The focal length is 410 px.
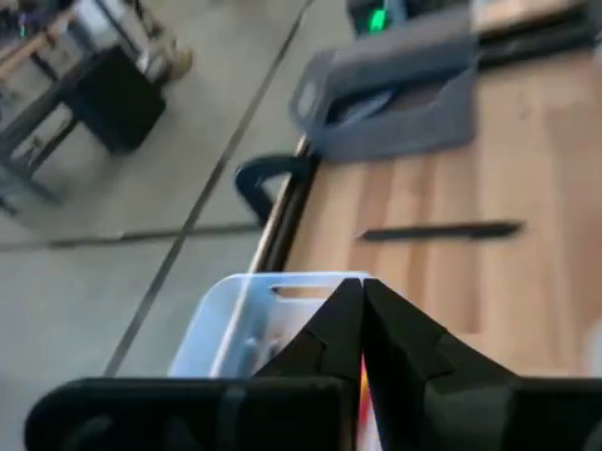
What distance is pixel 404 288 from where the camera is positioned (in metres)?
0.33

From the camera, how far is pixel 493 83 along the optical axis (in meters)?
0.45

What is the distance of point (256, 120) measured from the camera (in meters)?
2.63

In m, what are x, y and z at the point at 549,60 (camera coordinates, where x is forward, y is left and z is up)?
(0.435, -0.280, 0.185)

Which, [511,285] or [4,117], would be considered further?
[4,117]

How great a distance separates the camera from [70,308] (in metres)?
2.16

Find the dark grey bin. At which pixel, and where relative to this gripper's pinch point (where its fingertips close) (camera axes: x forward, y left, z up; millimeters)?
[390,87], offset (416, -100, 201)

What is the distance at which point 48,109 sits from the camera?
9.819 ft

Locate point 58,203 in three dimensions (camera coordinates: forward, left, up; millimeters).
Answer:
(3140, 1796, 162)

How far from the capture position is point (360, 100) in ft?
1.77

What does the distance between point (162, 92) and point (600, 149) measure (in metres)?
3.94

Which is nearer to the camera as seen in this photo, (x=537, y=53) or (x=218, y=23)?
(x=537, y=53)

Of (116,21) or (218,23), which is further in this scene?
(218,23)

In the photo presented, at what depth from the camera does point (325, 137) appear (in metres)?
0.45

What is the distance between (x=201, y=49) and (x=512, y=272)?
4348 mm

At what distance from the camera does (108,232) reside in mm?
2517

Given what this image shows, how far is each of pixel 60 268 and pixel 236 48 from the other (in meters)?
2.36

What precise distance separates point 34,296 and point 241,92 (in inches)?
73.56
